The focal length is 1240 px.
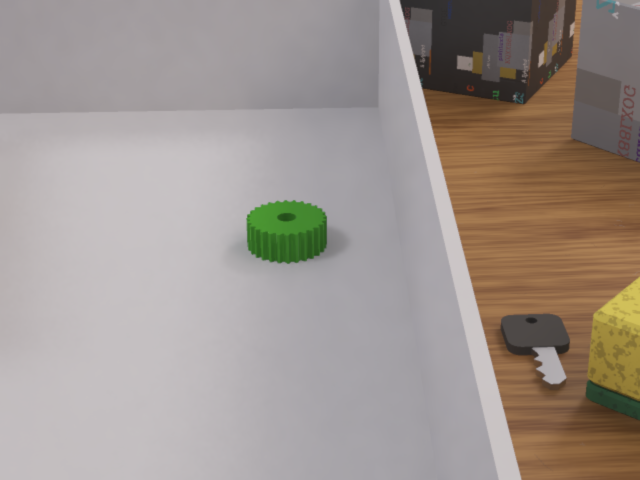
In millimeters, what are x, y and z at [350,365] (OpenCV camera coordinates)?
(10, 40, 397)

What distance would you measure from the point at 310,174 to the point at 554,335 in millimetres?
157

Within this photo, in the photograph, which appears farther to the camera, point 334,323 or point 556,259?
point 556,259

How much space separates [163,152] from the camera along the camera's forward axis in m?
0.555

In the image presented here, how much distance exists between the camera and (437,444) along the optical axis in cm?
34.3

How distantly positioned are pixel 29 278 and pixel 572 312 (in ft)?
0.639

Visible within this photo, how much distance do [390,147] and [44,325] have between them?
170 mm

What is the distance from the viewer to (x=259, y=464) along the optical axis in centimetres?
35.2

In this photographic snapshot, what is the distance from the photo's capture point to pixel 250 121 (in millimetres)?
587

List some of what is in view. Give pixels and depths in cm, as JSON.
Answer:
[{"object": "key", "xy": [538, 343], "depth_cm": 40.7}]

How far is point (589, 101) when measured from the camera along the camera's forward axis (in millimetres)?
555

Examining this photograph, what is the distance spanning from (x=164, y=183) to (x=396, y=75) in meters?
0.114

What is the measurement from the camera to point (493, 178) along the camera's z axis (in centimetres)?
53.2

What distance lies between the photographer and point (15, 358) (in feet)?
1.323

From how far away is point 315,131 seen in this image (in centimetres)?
57.5

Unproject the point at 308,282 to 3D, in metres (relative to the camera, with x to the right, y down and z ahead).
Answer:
(-0.004, 0.015, 0.446)

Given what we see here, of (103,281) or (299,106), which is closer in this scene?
(103,281)
